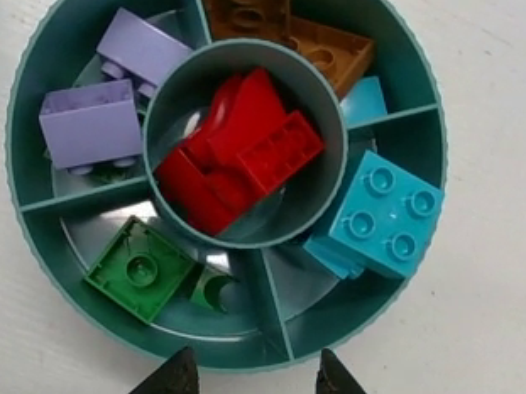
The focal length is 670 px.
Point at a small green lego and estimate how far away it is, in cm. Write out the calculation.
Pixel: (141, 269)
Edges: (107, 246), (173, 295)
Size in the image = sqrt((173 - 107)^2 + (295 - 246)^2) = 82 px
Real size: about 3.3 cm
Depth = focal length * real size / size in the image = 670 * 3.3 / 82 = 27.0 cm
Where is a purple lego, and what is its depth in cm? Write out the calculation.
Pixel: (137, 53)
Edges: (126, 77), (156, 28)
Size in the image = sqrt((156 - 126)^2 + (77 - 28)^2) = 57 px
Real size: about 2.2 cm
Depth = focal length * real size / size in the image = 670 * 2.2 / 57 = 25.9 cm
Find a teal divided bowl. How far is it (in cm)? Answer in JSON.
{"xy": [66, 205], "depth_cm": 22.6}
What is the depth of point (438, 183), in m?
0.236
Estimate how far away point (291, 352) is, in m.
0.230
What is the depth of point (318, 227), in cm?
22.5
